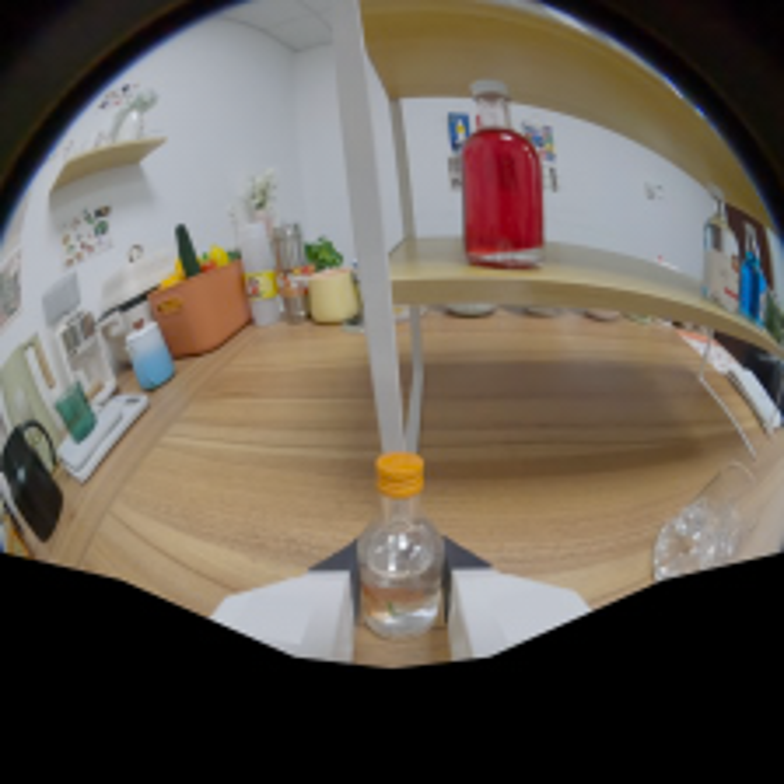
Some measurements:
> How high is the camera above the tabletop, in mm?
Approx. 184mm.
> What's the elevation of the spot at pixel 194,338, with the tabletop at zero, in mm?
Approx. 39mm.
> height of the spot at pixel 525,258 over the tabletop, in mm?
Approx. 165mm.
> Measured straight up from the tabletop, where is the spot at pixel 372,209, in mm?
Approx. 187mm.
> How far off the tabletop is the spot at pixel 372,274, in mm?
Approx. 163mm.
